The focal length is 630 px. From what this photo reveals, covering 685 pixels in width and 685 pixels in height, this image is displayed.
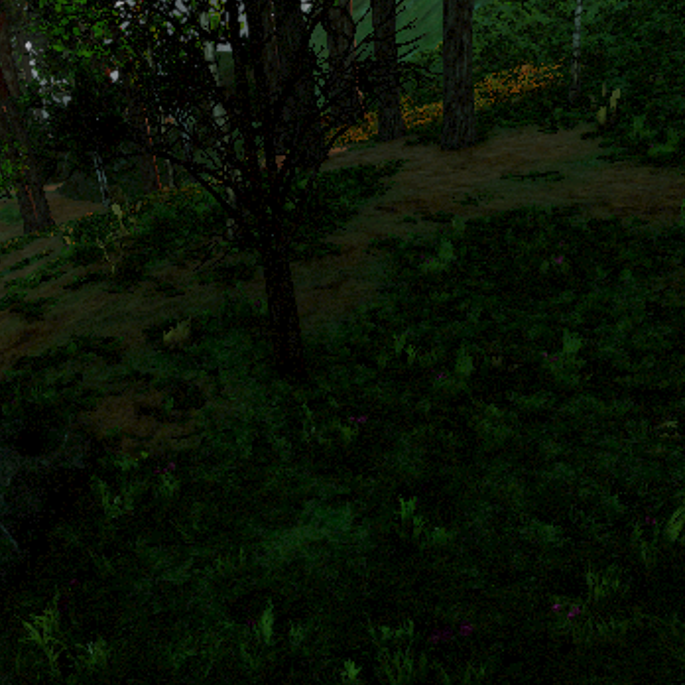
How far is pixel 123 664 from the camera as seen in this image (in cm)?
314

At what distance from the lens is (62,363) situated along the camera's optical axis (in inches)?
292

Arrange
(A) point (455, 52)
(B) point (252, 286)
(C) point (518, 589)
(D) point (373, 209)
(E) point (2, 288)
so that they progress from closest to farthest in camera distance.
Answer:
(C) point (518, 589) → (B) point (252, 286) → (D) point (373, 209) → (A) point (455, 52) → (E) point (2, 288)

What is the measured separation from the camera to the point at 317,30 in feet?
189

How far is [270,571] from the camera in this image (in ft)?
12.2

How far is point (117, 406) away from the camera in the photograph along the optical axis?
6.08 metres

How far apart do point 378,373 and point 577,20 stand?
14.5 meters

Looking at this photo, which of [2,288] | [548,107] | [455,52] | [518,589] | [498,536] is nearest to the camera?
[518,589]

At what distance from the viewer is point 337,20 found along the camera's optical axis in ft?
89.4

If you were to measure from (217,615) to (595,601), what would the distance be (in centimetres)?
203

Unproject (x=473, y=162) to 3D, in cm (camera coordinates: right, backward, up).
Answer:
(259, -1399, 351)

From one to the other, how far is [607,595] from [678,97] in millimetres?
14345

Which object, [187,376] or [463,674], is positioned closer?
[463,674]

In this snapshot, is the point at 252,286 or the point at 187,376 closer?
the point at 187,376

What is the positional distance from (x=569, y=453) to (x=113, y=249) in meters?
10.4

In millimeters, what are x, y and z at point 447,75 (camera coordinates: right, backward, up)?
(2245, -15569, 5731)

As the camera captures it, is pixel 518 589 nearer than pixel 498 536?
Yes

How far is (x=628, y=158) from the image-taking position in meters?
12.1

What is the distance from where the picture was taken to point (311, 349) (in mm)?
6559

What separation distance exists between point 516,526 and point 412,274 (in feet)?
15.4

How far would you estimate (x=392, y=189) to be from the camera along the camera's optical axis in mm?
12907

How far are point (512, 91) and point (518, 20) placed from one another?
12.4m

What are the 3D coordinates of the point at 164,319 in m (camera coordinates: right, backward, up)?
(-2.21, -7.73, 0.23)
